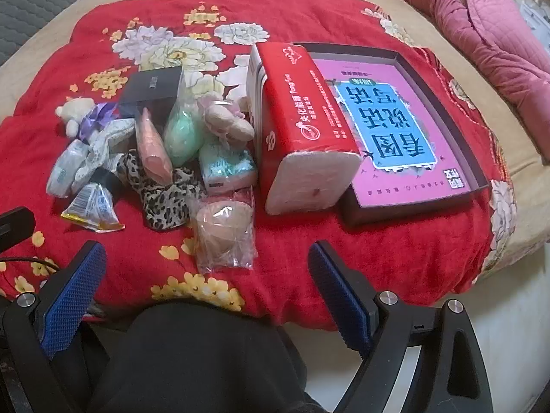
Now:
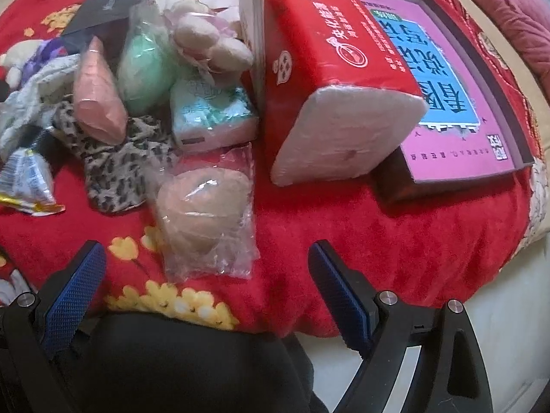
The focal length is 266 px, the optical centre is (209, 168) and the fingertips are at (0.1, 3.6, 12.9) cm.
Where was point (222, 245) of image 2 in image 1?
[235, 246]
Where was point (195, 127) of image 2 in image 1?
[218, 176]
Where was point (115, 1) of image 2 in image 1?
[157, 80]
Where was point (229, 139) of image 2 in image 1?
[239, 184]
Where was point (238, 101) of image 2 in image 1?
[245, 159]
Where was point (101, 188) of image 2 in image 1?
[154, 213]
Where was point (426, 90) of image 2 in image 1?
[387, 142]
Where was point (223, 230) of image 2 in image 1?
[236, 236]
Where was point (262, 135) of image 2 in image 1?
[259, 181]
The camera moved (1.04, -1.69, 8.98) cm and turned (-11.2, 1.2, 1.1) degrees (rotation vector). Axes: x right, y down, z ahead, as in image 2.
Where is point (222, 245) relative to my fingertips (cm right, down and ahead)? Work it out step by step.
Same point in image 1: (235, 246)
Lens distortion: small
Without the rotation = (235, 246) rotated by (11.2, -1.2, -1.1) degrees = (229, 191)
Disparity in y = 191 - 245 = -54 px
Pixels from centre = 191 - 168 = 23 px
Depth = (focal length × move down - pixels from centre × move ahead) / disparity = (266 × (-1.69) - 23 × 8.98) / (-54) = (-449.54 - 206.54) / (-54) = -656.08 / (-54) = 12.1 cm
Right of the camera = (x - centre x) × depth / focal length = (222 - 209) × 12.1 / 266 = 0.6 cm
Down from the camera = (y - centre y) × depth / focal length = (245 - 168) × 12.1 / 266 = 3.5 cm
From the fingertips = (right, down, depth) - fingertips = (0.6, 3.5, 12.1) - (0.1, 3.6, 12.9) = (0.5, -0.1, -0.8) cm
Between the fingers? yes
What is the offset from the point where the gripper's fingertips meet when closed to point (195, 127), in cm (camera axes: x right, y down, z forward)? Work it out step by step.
Same point in image 1: (218, 176)
Lens distortion: small
Without the rotation = (218, 176) rotated by (11.2, -1.2, -1.1) degrees = (212, 123)
Disparity in x = 212 - 195 = 17 px
Pixels from centre = 212 - 209 = 3 px
Depth = (focal length × move right - pixels from centre × move ahead) / disparity = (266 × 1.04 - 3 × 8.98) / 17 = (276.64 - 26.94) / 17 = 249.7 / 17 = 14.7 cm
Right of the camera = (x - centre x) × depth / focal length = (195 - 209) × 14.7 / 266 = -0.8 cm
Down from the camera = (y - centre y) × depth / focal length = (127 - 168) × 14.7 / 266 = -2.3 cm
From the fingertips = (right, down, depth) - fingertips = (-0.8, -2.3, 14.7) - (0.1, 3.6, 12.9) = (-0.9, -5.9, 1.8) cm
Between the fingers? no
